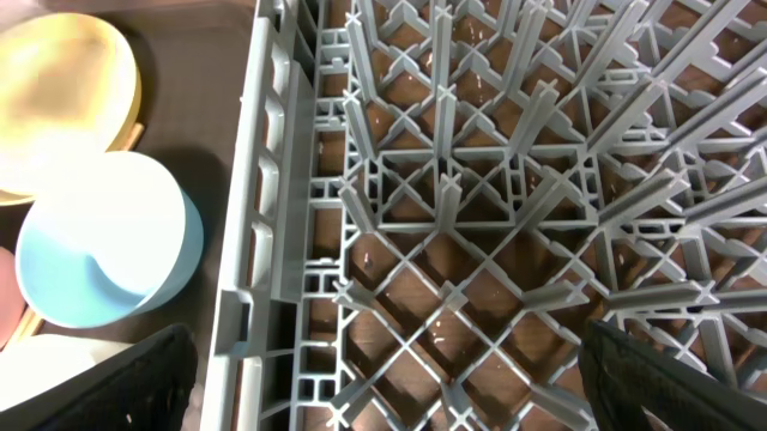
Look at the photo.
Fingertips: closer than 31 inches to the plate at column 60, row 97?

yes

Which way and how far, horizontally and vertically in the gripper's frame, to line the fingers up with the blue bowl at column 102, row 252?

8.4 inches to the left / 3.1 inches down

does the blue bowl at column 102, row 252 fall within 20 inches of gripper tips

yes

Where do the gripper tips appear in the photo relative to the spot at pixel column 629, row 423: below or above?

above

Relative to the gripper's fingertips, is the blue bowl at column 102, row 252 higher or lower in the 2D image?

higher

